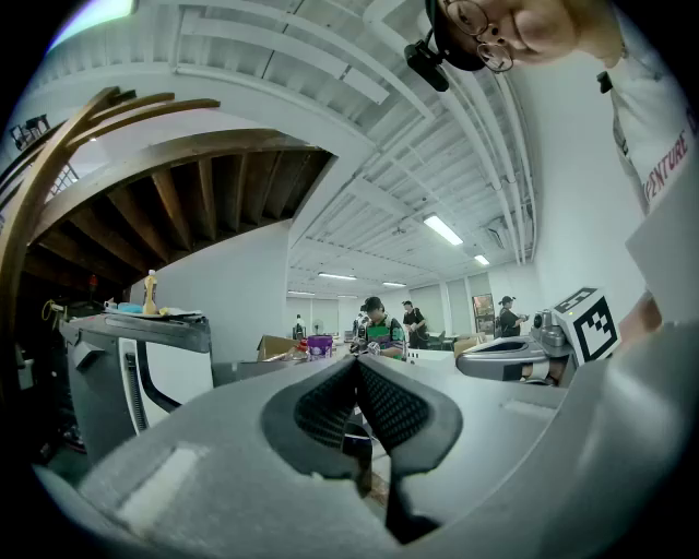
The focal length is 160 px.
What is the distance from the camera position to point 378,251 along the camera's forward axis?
3.667 m

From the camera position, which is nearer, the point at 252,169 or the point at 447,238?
the point at 252,169

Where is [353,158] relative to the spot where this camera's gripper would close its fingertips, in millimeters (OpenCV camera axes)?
(14, -1036, 1085)

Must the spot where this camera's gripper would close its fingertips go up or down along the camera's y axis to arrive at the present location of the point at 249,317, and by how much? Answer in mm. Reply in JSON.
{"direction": "down", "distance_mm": 389}

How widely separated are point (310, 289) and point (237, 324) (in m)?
3.938

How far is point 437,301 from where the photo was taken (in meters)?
5.520

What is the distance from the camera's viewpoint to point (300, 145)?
0.969 meters

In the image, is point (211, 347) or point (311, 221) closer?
point (211, 347)

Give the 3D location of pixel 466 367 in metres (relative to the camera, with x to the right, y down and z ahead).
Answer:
(0.140, 0.108, 0.160)

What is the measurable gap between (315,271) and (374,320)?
3159 millimetres

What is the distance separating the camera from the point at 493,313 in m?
4.397

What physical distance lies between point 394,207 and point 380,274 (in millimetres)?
3257

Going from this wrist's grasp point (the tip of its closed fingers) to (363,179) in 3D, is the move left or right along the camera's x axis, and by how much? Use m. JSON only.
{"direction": "right", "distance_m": 0.130}

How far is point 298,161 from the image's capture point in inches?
47.05

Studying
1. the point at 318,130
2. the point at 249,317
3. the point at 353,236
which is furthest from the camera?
the point at 353,236

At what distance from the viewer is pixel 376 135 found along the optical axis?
40.79 inches

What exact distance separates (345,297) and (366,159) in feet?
17.255

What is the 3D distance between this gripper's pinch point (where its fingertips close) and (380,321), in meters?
1.705

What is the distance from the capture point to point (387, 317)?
5.756 ft

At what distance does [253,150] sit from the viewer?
776 millimetres

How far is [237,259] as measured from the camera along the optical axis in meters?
1.677

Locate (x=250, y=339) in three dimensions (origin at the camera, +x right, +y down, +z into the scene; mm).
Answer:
(-1103, 682, 1602)

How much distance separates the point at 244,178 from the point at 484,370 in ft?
5.320

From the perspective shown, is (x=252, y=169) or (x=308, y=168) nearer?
(x=252, y=169)

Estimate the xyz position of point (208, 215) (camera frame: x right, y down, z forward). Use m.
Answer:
(-1.193, -0.519, 1.082)

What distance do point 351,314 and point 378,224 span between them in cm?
407.6

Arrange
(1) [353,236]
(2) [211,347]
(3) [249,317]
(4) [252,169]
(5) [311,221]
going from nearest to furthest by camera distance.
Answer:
(4) [252,169]
(2) [211,347]
(3) [249,317]
(5) [311,221]
(1) [353,236]
